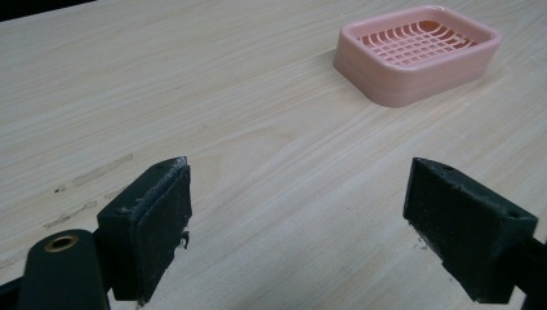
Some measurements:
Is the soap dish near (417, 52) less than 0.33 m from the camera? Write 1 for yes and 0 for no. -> 1
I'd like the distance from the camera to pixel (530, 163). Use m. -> Estimated at 0.187 m.
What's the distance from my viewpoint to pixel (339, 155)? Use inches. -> 7.6 in from the camera.
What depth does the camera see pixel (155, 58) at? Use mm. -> Close to 276 mm.
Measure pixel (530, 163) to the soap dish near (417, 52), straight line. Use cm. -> approx 12.8 cm
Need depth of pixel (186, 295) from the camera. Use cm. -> About 13.8 cm from the camera.
